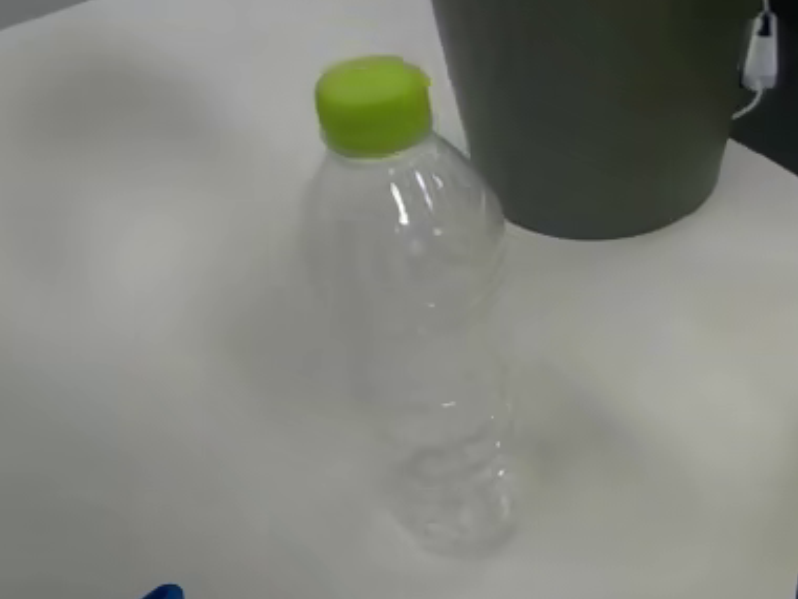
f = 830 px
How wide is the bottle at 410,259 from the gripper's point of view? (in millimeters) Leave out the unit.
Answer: 51
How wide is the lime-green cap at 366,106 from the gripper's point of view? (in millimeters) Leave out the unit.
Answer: 30
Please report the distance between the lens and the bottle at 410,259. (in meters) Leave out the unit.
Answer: 0.24
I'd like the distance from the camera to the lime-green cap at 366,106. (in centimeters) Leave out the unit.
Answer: 22
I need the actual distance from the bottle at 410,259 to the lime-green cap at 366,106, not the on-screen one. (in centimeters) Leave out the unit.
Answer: 4
